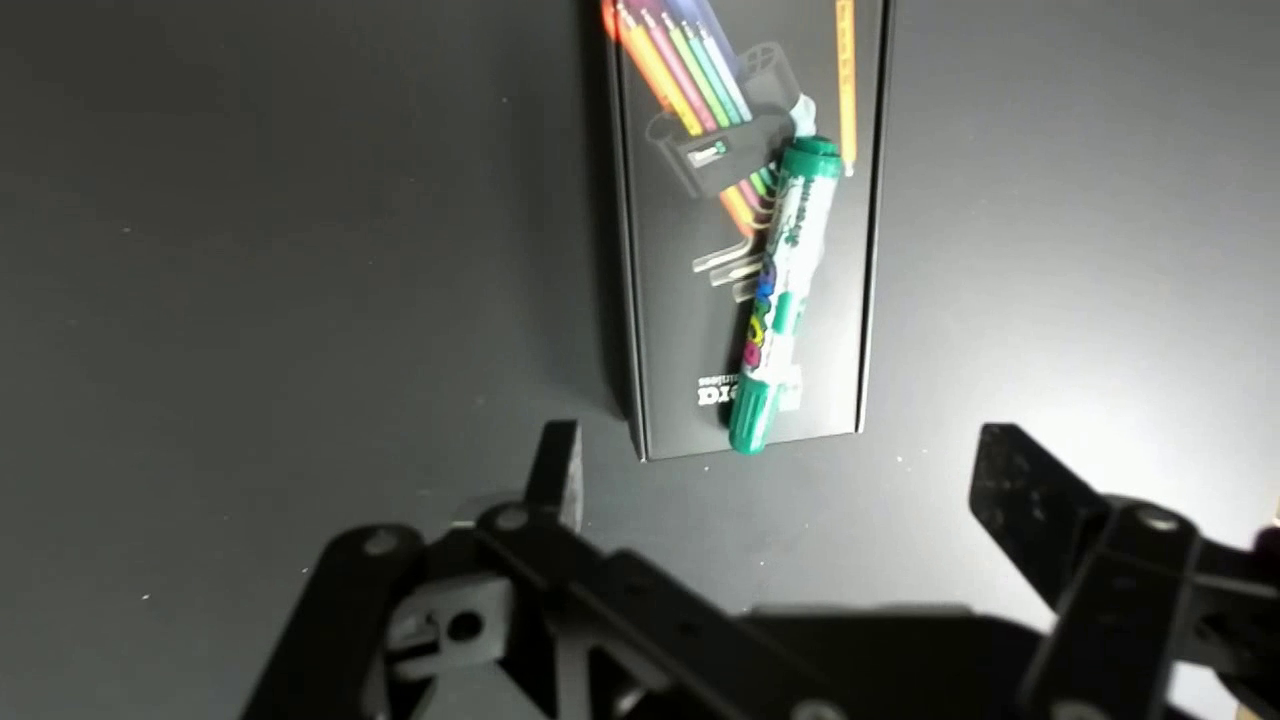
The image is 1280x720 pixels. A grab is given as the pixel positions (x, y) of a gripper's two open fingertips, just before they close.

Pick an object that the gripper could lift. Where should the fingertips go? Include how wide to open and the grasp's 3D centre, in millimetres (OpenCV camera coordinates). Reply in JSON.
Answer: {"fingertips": [[722, 297], [820, 305]], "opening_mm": 38, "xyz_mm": [47, -23, 272]}

